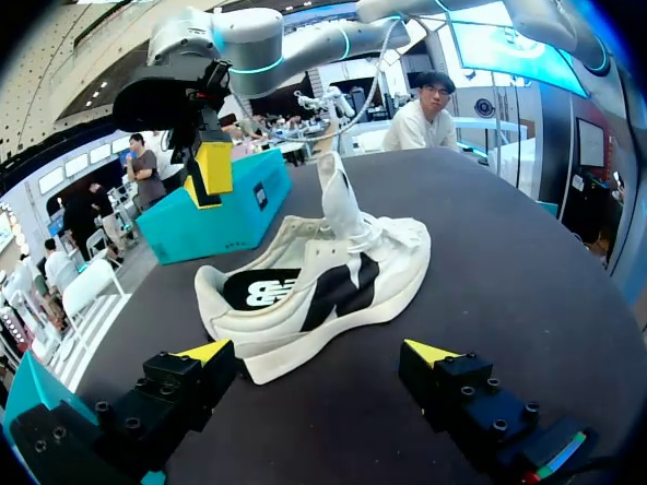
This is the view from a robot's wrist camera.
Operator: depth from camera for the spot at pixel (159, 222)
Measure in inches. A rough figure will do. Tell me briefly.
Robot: The depth of the spot at pixel (159, 222) is 17 in.
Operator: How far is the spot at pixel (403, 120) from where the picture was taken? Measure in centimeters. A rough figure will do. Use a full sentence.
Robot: In this image, the depth of the spot at pixel (403, 120) is roughly 106 cm.
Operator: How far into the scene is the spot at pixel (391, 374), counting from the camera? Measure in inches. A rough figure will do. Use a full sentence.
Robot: Along the camera's viewing axis, the spot at pixel (391, 374) is 7 in out.
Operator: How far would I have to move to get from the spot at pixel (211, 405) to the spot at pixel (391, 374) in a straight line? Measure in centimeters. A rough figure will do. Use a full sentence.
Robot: Measured in 3D, the distance from the spot at pixel (211, 405) to the spot at pixel (391, 374) is 17 cm.
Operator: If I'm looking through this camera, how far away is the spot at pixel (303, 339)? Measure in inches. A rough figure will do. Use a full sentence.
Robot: The spot at pixel (303, 339) has a depth from the camera of 8 in.
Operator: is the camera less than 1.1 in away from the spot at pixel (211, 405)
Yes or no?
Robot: no
